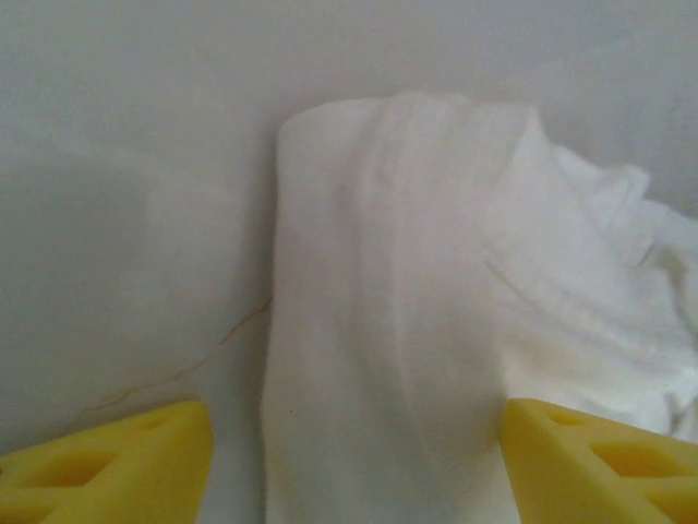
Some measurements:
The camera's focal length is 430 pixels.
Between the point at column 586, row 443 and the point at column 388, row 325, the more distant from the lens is the point at column 388, row 325.
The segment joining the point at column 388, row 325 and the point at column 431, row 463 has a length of 1.3 in.
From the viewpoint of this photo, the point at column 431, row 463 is 3.7 in away.
